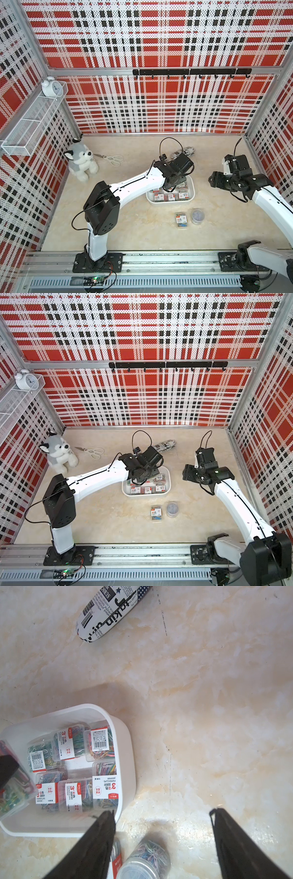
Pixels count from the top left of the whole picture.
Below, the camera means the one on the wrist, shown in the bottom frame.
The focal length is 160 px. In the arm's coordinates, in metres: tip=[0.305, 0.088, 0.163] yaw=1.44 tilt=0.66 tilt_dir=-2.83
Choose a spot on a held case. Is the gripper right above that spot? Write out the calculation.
Held case: pixel (14, 799)
Going straight down, the gripper lands at: (195, 780)
Offset right in the image: about -0.165 m
Offset up in the image: about -0.009 m
Image right, in the arm's axes = (cos(yaw), sin(yaw)) = (cos(1.44), sin(1.44)) = (0.130, 0.991)
Image up, in the arm's axes = (-sin(yaw), cos(yaw)) = (-0.991, 0.130)
Move = offset right * image right + offset up * image up = -0.165 * (0.130, 0.991) + (-0.009) * (-0.991, 0.130) = (-0.013, -0.165) m
Target = tip + move = (0.305, 0.088) + (-0.013, -0.165) = (0.292, -0.077) m
Length of the move = sqrt((-0.013)^2 + (-0.165)^2) = 0.166 m
Lined up (within 0.02 m)? 0.166 >= 0.02, so no
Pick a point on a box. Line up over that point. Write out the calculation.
Box: pixel (127, 758)
Going straight down, the gripper lands at: (195, 780)
Offset right in the image: about -0.090 m
Offset up in the image: about 0.028 m
Image right, in the arm's axes = (cos(yaw), sin(yaw)) = (cos(1.44), sin(1.44)) = (0.130, 0.991)
Image up, in the arm's axes = (-sin(yaw), cos(yaw)) = (-0.991, 0.130)
Move = offset right * image right + offset up * image up = -0.090 * (0.130, 0.991) + 0.028 * (-0.991, 0.130) = (-0.039, -0.086) m
Target = tip + move = (0.305, 0.088) + (-0.039, -0.086) = (0.266, 0.002) m
Length of the move = sqrt((-0.039)^2 + (-0.086)^2) = 0.094 m
Lined up before moving (within 0.02 m)? 0.094 >= 0.02, so no
